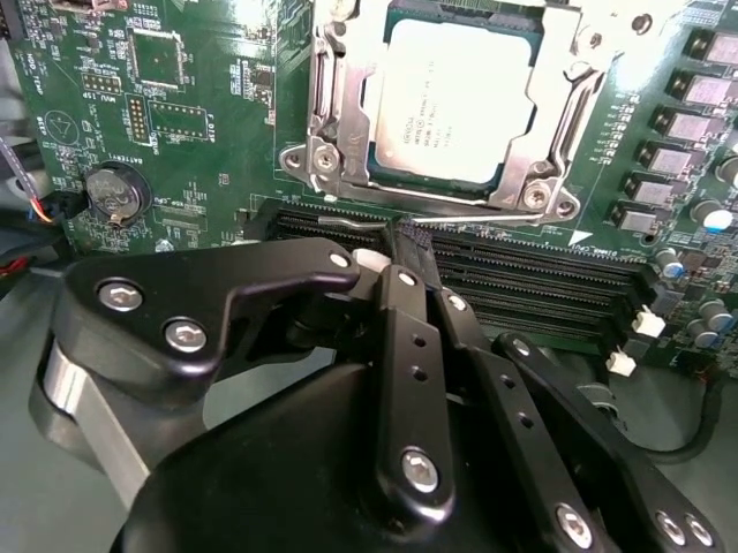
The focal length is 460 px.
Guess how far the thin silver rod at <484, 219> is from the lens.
about 6.2in
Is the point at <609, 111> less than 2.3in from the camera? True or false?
false
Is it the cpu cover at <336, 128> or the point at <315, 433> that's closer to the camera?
the point at <315, 433>
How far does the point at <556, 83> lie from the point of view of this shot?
about 5.1in
